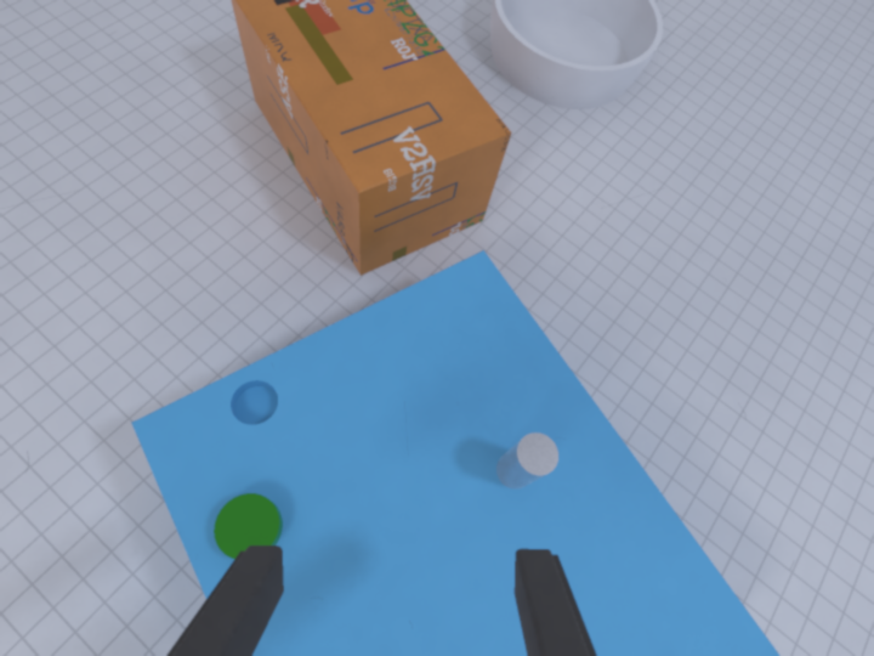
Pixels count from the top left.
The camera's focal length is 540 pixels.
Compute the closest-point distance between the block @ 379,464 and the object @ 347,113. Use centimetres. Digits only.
4.4
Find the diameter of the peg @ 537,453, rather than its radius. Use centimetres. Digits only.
1.4
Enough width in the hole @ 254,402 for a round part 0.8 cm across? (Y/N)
Y
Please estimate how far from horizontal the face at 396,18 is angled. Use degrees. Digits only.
0
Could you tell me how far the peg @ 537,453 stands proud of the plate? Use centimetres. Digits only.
3.2
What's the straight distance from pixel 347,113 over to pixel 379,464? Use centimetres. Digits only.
16.1
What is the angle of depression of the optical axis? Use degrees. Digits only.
65
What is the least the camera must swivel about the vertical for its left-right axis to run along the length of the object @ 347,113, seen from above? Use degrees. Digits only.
59
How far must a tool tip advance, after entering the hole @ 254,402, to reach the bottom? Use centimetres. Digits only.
0.7
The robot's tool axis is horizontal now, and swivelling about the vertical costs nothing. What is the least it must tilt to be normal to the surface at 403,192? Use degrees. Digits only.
0
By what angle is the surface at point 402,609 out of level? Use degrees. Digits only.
0
